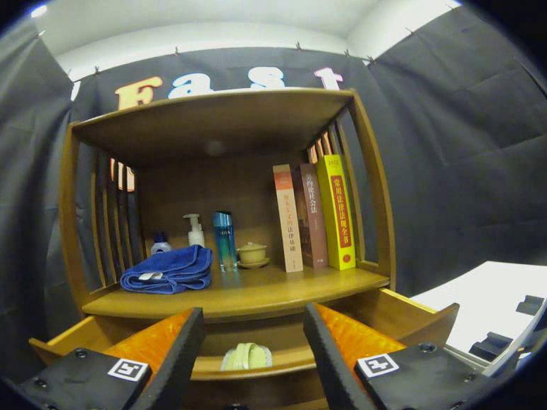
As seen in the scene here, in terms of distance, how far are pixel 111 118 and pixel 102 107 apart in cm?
108.8

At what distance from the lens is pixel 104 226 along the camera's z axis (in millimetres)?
433

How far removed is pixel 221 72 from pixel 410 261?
166.6cm

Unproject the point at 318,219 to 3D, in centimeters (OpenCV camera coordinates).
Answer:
(11.0, 3.9, 55.7)

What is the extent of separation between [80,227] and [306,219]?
1.064 metres

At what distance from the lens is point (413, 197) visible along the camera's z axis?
1143 mm

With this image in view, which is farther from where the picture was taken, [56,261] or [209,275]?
[56,261]

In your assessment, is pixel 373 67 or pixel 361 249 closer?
pixel 361 249

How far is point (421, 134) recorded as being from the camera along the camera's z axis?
4.072 feet

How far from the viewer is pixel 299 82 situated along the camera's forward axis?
124.2 centimetres

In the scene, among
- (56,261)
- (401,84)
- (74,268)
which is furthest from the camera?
(401,84)

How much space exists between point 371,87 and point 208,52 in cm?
114.1

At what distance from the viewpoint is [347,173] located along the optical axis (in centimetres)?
50.4

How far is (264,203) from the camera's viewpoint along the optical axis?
28.88 inches

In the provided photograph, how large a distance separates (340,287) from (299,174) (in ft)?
1.100

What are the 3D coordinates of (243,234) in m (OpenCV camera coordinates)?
(-0.093, 0.107, 0.709)

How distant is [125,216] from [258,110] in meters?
0.471

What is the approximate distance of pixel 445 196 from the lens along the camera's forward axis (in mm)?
1176

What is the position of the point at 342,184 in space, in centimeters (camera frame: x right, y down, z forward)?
(15.7, -5.5, 50.4)

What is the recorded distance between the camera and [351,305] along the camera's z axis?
437 mm

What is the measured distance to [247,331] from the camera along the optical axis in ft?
1.305

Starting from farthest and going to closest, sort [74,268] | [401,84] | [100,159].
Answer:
[401,84] → [100,159] → [74,268]
